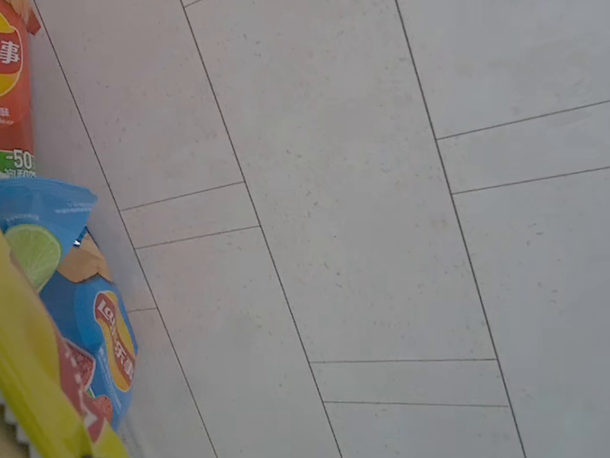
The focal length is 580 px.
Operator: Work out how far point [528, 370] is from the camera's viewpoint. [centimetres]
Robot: About 49.5 cm
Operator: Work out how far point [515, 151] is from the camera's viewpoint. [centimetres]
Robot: About 42.6 cm
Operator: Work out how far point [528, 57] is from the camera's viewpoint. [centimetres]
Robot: About 39.8 cm
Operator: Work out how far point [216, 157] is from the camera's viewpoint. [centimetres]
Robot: About 46.0 cm
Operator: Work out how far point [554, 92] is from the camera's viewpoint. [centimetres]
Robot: About 40.5 cm
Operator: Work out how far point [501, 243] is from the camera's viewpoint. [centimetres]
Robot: About 45.6 cm
